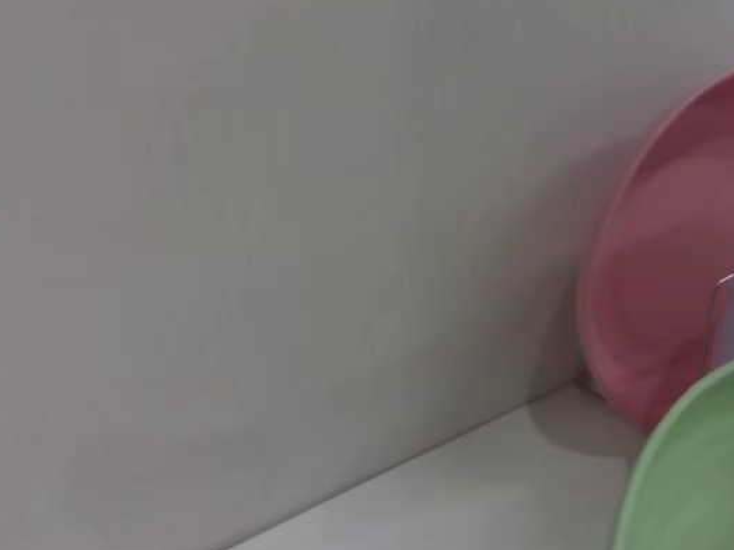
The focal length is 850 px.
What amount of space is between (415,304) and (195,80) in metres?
0.165

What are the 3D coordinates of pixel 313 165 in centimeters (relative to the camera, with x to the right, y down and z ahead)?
(-2.3, -4.6, 35.8)

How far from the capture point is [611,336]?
0.440 m

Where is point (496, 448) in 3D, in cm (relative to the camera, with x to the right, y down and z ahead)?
(7.3, 9.8, 48.0)

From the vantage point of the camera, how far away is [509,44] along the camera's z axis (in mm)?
380

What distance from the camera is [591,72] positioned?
415 mm

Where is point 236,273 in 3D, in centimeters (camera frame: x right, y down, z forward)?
(-5.6, -0.1, 36.4)

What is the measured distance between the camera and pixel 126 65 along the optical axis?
301 millimetres

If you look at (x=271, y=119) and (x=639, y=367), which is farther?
(x=639, y=367)

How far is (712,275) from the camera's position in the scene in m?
0.483

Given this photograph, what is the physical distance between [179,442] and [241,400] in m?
0.033

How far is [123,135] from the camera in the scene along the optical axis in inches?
12.28

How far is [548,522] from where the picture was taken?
1.414 feet

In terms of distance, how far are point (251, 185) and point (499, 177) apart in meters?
0.131

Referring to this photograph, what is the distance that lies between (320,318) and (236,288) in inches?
1.91

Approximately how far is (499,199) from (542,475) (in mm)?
152

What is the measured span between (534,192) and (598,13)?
0.297 ft

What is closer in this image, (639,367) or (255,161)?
(255,161)

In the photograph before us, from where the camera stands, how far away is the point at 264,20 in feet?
1.043

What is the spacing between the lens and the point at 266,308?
0.381 meters

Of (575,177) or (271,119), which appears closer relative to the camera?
(271,119)
